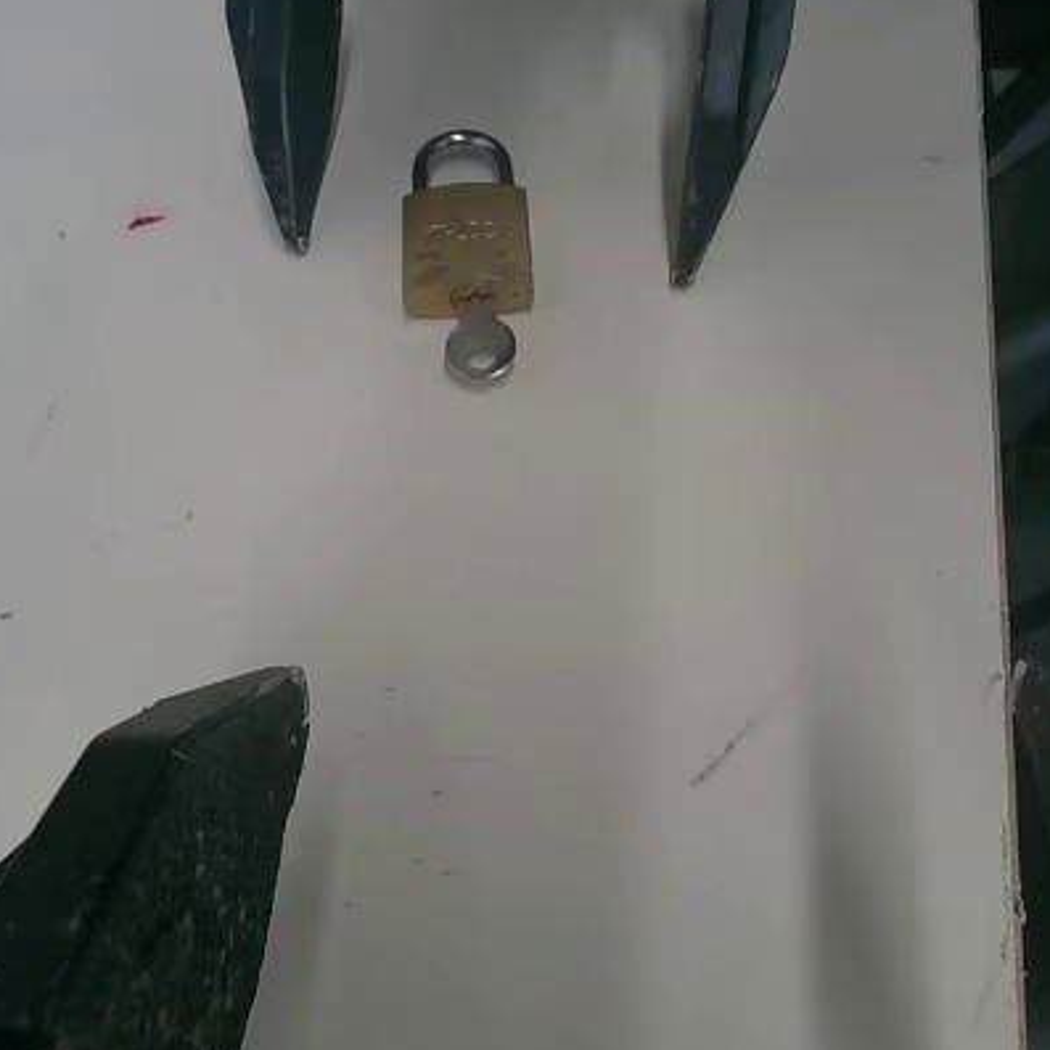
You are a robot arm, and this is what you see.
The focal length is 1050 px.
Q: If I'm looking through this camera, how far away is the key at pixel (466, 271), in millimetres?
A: 184 millimetres
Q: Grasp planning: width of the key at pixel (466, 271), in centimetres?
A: 2.3 centimetres
